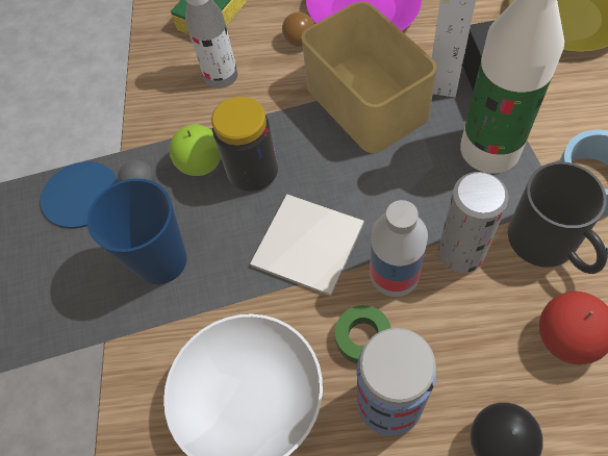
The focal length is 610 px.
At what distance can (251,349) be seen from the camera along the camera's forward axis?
25.62 inches

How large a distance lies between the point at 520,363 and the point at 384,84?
405 millimetres

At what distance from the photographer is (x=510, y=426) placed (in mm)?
535

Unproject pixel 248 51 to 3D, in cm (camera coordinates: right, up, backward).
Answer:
(-7.8, 25.0, -86.8)

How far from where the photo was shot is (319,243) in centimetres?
70.6

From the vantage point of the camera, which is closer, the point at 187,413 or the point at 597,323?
the point at 597,323

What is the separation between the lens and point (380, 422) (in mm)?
549

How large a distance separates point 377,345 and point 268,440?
7.18 inches

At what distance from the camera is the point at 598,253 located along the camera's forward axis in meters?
0.60

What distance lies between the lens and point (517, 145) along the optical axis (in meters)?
0.69

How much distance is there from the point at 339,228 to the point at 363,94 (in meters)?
0.21

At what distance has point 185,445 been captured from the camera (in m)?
0.58

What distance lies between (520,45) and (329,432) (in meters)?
0.42

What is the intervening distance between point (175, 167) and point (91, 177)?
0.343 feet

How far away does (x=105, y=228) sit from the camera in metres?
0.65

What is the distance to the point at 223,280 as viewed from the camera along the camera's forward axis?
0.70 meters

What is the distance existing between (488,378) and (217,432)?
11.19 inches

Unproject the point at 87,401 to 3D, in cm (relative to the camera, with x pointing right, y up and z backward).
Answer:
(-53.2, -42.8, -153.2)

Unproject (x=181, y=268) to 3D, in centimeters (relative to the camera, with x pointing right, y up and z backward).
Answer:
(-13.9, -4.6, -70.3)
